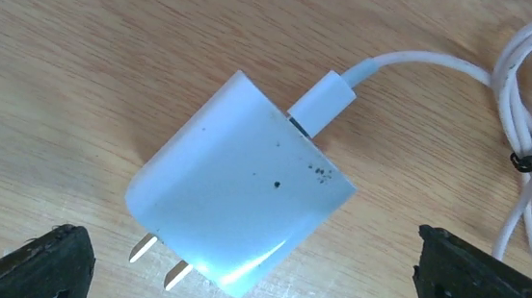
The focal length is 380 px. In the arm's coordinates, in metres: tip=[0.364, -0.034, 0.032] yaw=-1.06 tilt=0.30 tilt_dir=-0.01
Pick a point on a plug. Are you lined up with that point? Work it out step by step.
Plug: at (240, 186)
Going straight down, the gripper lands at: (252, 248)
Gap right in the picture ~ -0.003 m
Gap up in the picture ~ 0.019 m
Picture right, in the arm's axes = (cos(yaw), sin(yaw)) = (cos(-1.06), sin(-1.06)) = (0.489, -0.872)
Picture up, in the arm's axes = (-sin(yaw), cos(yaw)) = (0.872, 0.489)
Move = gap right * picture right + gap up * picture up = -0.003 * (0.489, -0.872) + 0.019 * (0.872, 0.489) = (0.015, 0.012) m
Goal = tip + move = (0.364, -0.034) + (0.015, 0.012) = (0.379, -0.022) m
Distance to move = sqrt(0.015**2 + 0.012**2) = 0.019 m
Lined up (within 0.02 m)? 0.019 < 0.02, so yes
